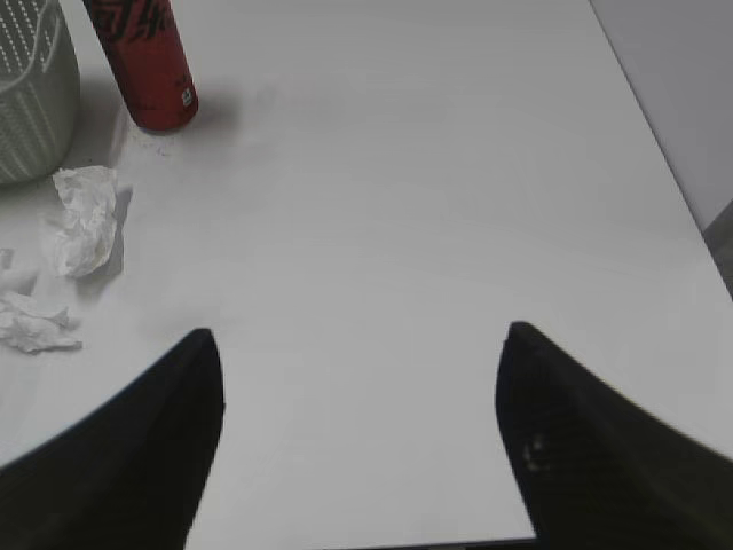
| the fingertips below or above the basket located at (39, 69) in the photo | below |
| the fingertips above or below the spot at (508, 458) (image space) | above |
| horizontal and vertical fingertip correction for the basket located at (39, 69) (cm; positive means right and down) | -21.3, -2.8 |
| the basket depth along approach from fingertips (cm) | 30.6 |
